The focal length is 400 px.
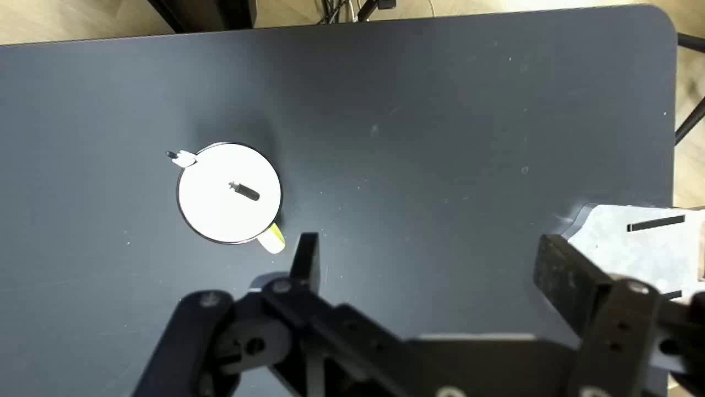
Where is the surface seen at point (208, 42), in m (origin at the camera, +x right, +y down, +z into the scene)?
(-0.156, -0.169, 0.433)

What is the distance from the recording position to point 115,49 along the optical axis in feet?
1.364

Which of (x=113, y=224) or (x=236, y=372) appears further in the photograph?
(x=113, y=224)

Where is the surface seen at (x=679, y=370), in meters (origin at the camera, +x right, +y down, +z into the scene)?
(0.092, 0.048, 0.114)

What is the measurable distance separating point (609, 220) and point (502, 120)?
7.86 inches

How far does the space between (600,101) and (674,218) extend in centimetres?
19.2

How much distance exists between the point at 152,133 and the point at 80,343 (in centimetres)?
24.9

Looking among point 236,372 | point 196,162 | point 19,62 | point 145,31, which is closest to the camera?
point 236,372

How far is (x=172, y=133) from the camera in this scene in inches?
17.28

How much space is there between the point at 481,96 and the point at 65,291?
0.529 metres

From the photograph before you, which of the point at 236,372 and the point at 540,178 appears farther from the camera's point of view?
the point at 540,178

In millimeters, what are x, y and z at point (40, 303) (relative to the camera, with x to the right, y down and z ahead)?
(-339, 111, 436)

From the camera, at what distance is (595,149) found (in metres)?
0.547

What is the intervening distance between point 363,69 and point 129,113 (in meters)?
0.259

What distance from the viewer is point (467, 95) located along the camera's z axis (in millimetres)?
501

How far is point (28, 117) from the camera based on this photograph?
0.410m

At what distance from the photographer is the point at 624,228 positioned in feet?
1.781

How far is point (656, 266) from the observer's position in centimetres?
56.1

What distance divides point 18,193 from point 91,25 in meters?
0.855

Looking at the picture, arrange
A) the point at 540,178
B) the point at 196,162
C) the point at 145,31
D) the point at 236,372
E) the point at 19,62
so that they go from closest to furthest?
the point at 236,372, the point at 196,162, the point at 19,62, the point at 540,178, the point at 145,31

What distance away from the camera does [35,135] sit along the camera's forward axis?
0.413m

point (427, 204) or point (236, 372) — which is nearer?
point (236, 372)

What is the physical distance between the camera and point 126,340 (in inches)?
18.13
